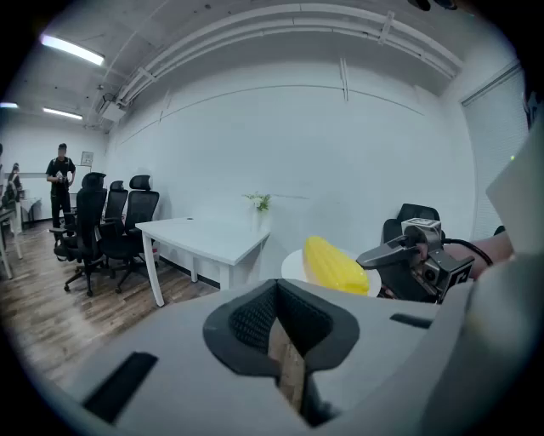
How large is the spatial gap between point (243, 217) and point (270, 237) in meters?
0.31

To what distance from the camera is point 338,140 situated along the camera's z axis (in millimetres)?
910

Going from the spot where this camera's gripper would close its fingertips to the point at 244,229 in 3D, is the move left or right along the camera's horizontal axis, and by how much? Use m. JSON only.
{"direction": "left", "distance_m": 0.256}

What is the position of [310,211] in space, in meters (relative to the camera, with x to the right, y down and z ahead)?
(0.303, -0.046, 1.019)

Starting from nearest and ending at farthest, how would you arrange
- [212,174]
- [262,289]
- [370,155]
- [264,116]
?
[262,289]
[370,155]
[264,116]
[212,174]

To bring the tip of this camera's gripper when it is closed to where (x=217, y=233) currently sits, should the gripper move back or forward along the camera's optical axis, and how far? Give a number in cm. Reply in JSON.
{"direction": "forward", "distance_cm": 74.3}

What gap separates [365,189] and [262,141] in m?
0.97

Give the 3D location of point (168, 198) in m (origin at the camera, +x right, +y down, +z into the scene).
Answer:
(-1.345, -0.237, 1.375)

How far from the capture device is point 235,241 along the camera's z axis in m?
0.75

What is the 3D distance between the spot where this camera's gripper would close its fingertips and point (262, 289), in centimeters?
2.7

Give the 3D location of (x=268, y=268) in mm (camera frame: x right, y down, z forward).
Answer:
(-48, 479, 1144)

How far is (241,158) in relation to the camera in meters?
1.11

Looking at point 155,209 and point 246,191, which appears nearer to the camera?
point 246,191

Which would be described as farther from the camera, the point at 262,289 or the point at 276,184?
the point at 276,184

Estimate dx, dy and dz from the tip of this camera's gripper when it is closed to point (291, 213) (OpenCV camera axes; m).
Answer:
(0.146, -0.086, 0.943)

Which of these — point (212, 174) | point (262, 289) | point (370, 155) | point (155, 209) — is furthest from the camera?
point (155, 209)

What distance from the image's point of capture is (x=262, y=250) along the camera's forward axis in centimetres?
114.1

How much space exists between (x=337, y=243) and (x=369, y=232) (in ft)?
0.94

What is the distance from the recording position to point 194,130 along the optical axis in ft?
3.97

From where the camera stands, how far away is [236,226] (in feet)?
3.79

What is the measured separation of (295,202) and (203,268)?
1.26 metres

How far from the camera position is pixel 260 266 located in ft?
3.81

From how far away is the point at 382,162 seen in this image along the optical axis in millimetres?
842

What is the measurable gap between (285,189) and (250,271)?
0.84m

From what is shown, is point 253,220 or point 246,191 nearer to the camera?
point 253,220

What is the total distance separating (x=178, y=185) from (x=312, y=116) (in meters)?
1.60

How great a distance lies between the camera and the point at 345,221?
96.2 centimetres
